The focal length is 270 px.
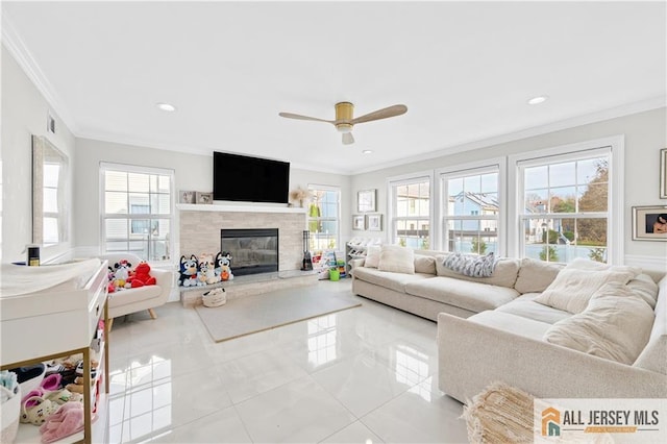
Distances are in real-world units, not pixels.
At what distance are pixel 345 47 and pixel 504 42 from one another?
1.03 meters

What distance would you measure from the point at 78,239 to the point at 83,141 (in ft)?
4.22

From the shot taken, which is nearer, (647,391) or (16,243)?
(647,391)

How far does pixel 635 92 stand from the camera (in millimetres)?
2439

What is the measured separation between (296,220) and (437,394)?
394 cm

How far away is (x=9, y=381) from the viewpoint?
110 cm

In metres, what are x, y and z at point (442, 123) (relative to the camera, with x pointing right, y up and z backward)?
(1.30, 1.17, -3.21)

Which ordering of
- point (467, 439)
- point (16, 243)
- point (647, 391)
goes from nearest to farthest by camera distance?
point (647, 391) → point (467, 439) → point (16, 243)

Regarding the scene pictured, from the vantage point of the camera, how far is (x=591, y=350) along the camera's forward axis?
133 cm

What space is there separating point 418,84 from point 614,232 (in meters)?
2.66

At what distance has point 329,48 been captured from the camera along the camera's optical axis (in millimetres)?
1785

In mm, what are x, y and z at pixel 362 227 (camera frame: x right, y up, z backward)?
(628, -126, -5898)

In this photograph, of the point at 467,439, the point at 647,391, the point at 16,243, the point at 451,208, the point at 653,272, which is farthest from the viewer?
the point at 451,208

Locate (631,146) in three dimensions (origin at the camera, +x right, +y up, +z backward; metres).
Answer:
(3.01, 0.76, -2.72)

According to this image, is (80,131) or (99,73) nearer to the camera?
(99,73)

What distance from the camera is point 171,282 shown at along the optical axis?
132 inches

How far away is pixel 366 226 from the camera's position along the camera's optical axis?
5.80 meters

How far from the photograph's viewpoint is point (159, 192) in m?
4.09

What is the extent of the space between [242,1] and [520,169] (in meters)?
3.70

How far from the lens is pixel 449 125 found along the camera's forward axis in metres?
3.28

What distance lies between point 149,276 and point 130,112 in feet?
6.27

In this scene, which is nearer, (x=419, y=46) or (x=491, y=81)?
(x=419, y=46)

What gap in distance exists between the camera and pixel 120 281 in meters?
3.19
